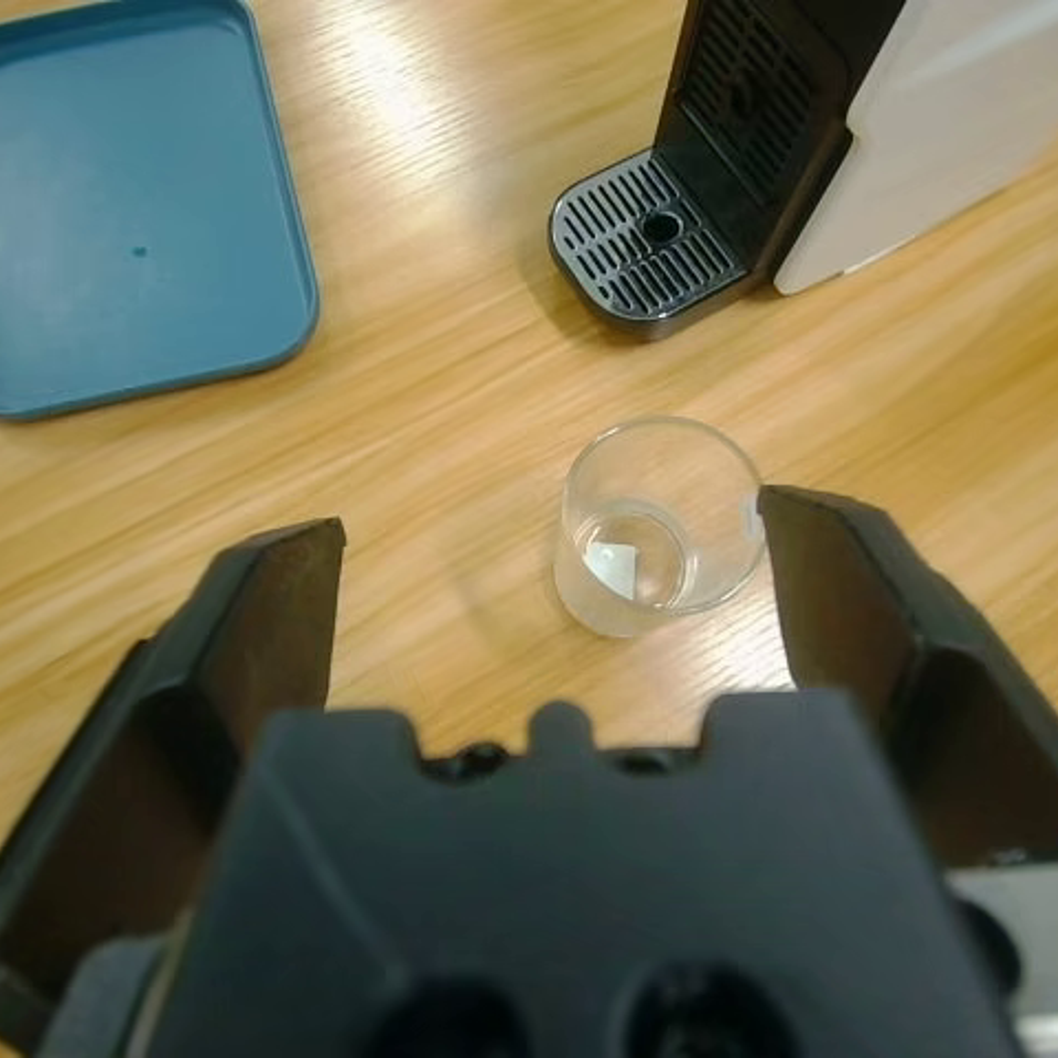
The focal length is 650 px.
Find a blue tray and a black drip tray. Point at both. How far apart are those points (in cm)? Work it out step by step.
Blue tray: at (122, 254), depth: about 31.8 cm
Black drip tray: at (638, 247), depth: about 31.6 cm
Offset across the image: about 25.2 cm
Depth offset = 31.8 - 31.6 = 0.2 cm
Distance = sqrt(offset across the image^2 + depth offset^2) = sqrt(25.2^2 + 0.2^2) = 25.2 cm
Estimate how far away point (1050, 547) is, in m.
0.314
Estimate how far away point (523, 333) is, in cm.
32.4
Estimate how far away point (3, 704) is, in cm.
26.9
